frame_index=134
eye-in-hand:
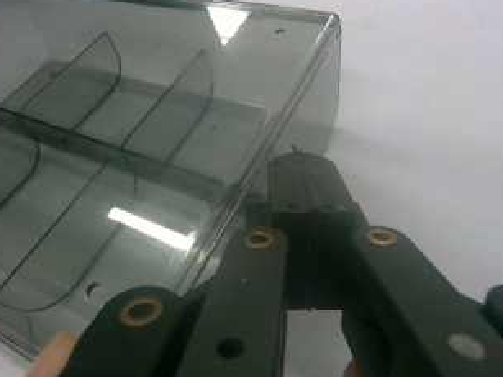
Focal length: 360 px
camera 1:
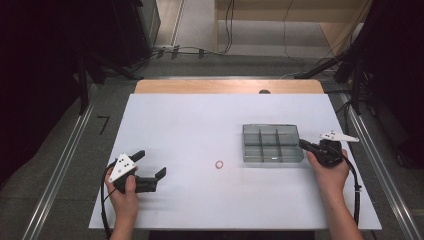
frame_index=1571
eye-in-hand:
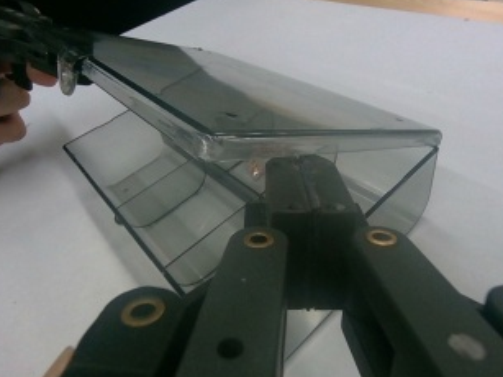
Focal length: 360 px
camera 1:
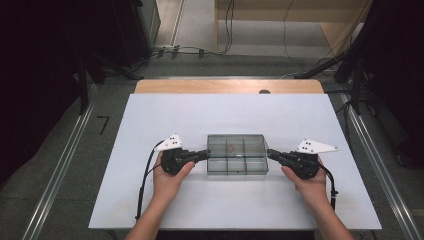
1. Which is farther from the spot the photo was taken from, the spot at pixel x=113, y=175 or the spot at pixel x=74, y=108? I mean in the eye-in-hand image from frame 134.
The spot at pixel x=74, y=108.
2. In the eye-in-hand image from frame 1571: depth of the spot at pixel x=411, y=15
14.2 in.
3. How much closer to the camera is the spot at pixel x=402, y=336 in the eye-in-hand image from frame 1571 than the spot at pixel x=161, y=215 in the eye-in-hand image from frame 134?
2.9 in.
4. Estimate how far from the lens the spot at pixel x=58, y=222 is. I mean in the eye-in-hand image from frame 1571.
9.8 in.
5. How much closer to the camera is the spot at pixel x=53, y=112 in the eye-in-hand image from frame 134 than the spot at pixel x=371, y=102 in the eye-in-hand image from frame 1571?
3.5 in.
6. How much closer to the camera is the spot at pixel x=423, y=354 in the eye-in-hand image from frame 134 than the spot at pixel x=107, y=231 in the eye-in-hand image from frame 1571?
7.3 in.
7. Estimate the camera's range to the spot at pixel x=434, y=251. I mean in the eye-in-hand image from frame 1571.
6.5 in.
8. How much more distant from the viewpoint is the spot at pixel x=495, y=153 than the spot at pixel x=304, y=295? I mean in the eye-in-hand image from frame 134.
2.0 in.
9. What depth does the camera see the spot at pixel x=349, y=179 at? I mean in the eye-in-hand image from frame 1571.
8.3 in.
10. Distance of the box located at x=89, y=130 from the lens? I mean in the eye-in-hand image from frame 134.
6.5 in.
